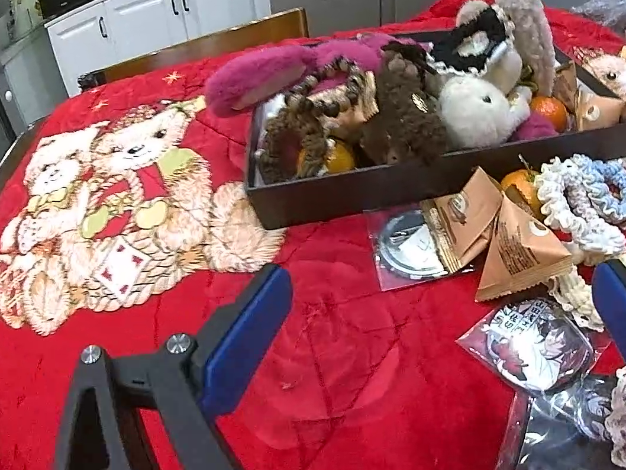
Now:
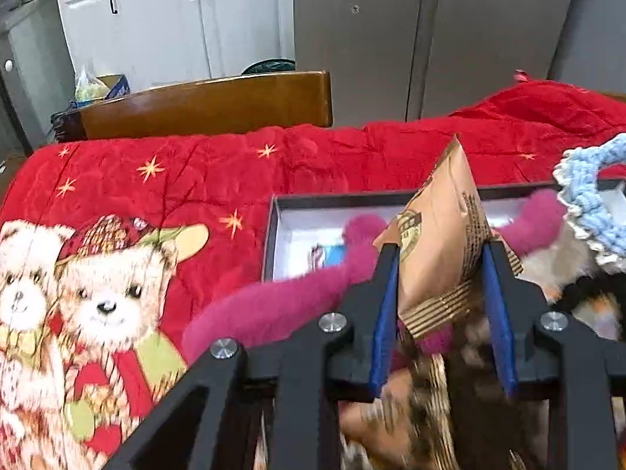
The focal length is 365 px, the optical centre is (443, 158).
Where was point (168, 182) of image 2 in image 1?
[187, 79]
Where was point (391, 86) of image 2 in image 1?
hidden
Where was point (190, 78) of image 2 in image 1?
hidden
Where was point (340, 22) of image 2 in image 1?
[312, 9]
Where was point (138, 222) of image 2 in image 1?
[164, 101]
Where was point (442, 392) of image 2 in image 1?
[370, 83]
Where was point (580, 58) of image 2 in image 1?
hidden
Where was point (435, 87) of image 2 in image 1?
hidden
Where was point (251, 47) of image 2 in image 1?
hidden
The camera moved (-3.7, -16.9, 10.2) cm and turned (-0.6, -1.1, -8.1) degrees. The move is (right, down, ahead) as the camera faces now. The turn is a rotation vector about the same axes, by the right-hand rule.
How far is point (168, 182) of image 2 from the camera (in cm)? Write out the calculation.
Same point in image 1: (187, 79)
Lens distortion: too large to triangulate
Depth by eye: about 27.1 cm
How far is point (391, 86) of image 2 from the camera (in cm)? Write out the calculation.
Same point in image 1: hidden, so can't triangulate
Depth by eye: about 122.3 cm
